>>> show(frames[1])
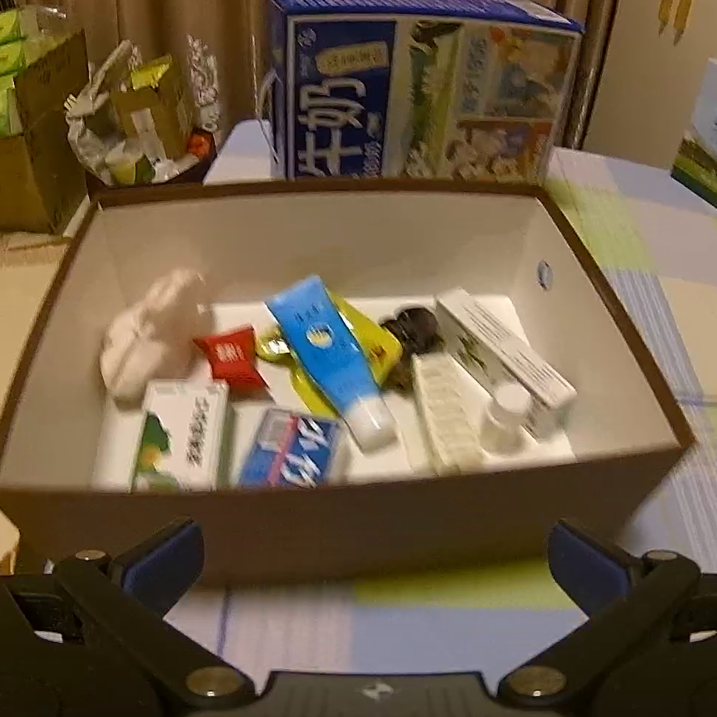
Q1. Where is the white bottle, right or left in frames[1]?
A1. Right.

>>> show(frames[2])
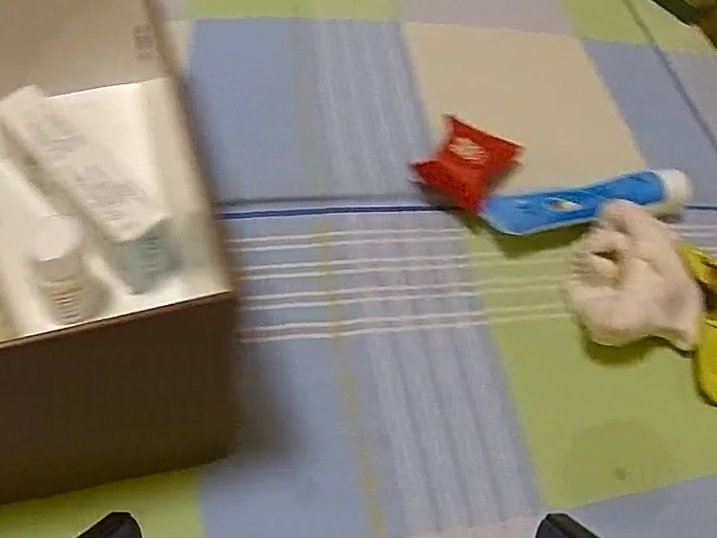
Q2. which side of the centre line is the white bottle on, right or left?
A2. Left.

